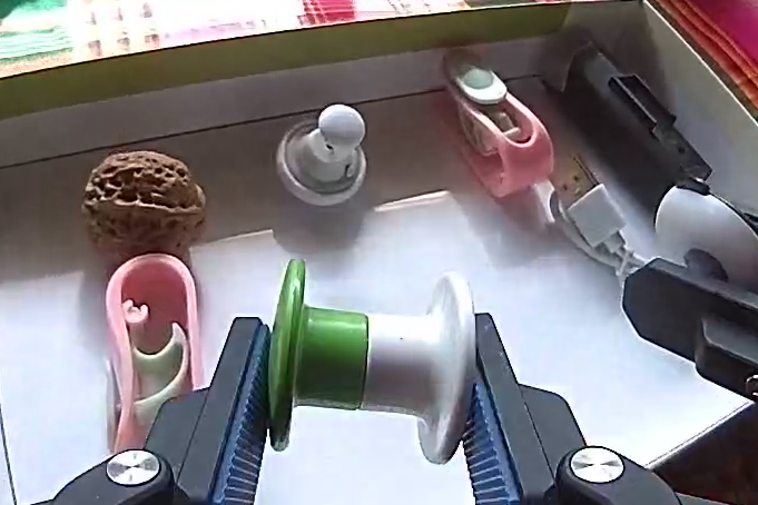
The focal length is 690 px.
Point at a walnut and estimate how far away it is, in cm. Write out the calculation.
Pixel: (139, 200)
Endpoints: (137, 150), (149, 251)
Span in the image = sqrt((149 - 137)^2 + (251 - 150)^2) = 102 px
Real span ≈ 2.5 cm
Depth = focal length * real span / span in the image = 690 * 2.5 / 102 = 16.9 cm
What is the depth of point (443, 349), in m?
0.104
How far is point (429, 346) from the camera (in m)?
0.105
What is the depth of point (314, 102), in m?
0.219
